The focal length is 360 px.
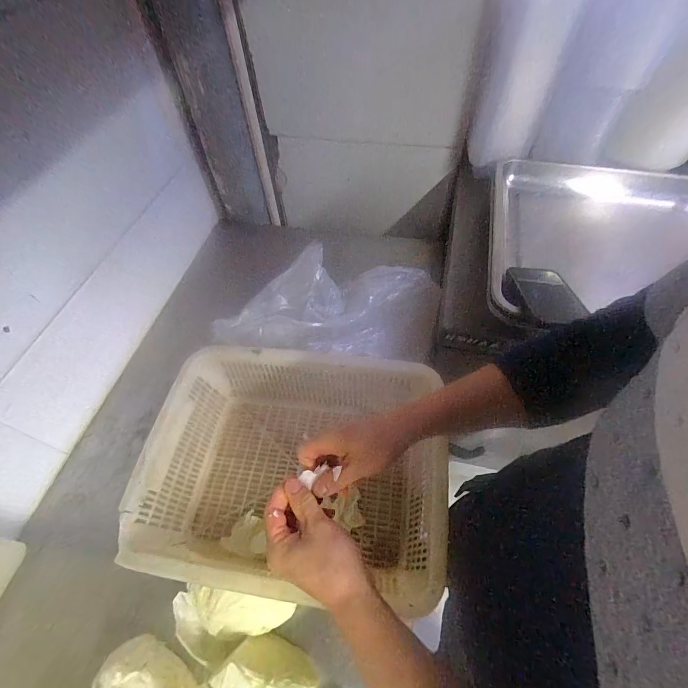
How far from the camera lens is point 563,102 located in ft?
2.311

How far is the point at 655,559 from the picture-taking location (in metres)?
0.182

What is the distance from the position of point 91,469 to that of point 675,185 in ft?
3.617

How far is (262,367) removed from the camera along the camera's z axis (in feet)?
1.931

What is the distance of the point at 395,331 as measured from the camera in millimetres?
652

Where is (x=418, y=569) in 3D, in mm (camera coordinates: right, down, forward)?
(99, 302, 485)

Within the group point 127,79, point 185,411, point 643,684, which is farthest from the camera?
point 127,79

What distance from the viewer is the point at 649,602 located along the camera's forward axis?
0.179 meters

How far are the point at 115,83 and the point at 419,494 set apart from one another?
0.884m

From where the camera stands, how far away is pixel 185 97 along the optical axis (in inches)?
27.91

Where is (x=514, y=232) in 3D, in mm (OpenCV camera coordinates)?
(364, -239, 773)

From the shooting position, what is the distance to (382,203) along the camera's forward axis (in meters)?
0.965

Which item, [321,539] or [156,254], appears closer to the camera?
[321,539]

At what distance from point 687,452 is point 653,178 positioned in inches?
27.09

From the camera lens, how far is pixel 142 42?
1.963ft

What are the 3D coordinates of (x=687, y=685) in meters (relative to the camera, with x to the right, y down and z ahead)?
(0.147, 0.146, 0.155)

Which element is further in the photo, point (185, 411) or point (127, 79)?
point (127, 79)

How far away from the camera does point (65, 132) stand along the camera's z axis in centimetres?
71.0

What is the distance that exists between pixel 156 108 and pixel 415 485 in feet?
2.759

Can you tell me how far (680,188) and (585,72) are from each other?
0.874 ft

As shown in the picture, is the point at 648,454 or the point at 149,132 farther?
the point at 149,132

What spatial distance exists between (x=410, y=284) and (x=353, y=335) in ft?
0.479

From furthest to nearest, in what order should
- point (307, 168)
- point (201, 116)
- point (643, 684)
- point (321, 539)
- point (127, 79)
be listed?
point (307, 168)
point (201, 116)
point (127, 79)
point (321, 539)
point (643, 684)
